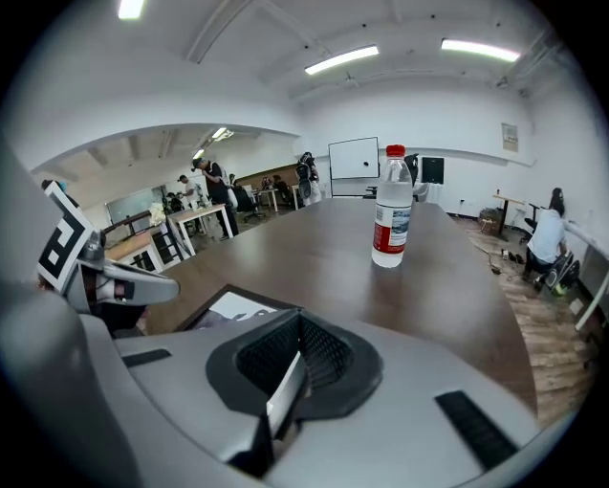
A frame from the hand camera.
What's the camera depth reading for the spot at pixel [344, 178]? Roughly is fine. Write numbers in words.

three hundred forty-four centimetres

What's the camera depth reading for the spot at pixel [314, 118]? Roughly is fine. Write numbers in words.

three hundred twelve centimetres

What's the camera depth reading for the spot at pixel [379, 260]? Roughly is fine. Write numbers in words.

twenty-eight centimetres

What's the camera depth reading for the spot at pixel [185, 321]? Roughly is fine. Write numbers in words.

eighteen centimetres

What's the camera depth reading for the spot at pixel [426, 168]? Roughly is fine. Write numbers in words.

two hundred five centimetres

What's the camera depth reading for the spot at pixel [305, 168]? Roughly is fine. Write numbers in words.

three hundred three centimetres

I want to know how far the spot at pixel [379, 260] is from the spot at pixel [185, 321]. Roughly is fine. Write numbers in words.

thirty-seven centimetres

